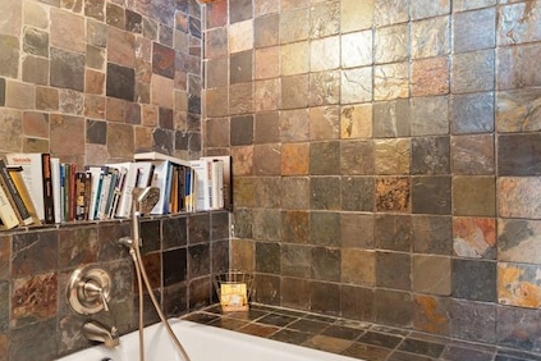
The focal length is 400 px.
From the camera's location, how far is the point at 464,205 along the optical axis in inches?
56.0

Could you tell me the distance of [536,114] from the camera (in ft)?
4.28

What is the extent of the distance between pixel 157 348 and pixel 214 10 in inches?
62.3

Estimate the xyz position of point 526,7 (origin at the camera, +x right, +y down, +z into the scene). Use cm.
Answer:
(86, -58, 131)

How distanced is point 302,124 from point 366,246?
59 cm

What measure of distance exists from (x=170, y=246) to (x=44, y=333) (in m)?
0.54

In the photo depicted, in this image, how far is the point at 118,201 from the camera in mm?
1495

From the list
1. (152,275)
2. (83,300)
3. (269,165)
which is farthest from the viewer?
(269,165)

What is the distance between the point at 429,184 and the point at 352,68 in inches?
22.1

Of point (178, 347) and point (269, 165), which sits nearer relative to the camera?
point (178, 347)

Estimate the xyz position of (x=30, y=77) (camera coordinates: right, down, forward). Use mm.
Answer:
(-833, -358, 1366)

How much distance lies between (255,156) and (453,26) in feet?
3.23

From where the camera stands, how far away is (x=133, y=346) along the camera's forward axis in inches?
56.1

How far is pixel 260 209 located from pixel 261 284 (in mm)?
355

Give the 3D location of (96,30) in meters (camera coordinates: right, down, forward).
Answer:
(-0.69, -0.60, 1.56)

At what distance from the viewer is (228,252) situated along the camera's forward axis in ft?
6.45

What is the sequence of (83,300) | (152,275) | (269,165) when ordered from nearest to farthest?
(83,300) → (152,275) → (269,165)

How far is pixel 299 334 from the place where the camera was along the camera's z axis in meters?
1.49

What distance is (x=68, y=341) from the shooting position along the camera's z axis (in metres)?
1.29

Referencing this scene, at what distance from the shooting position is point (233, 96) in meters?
1.95

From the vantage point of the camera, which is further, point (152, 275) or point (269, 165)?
point (269, 165)

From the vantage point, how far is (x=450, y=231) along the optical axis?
1447 millimetres

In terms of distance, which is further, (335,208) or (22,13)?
(335,208)
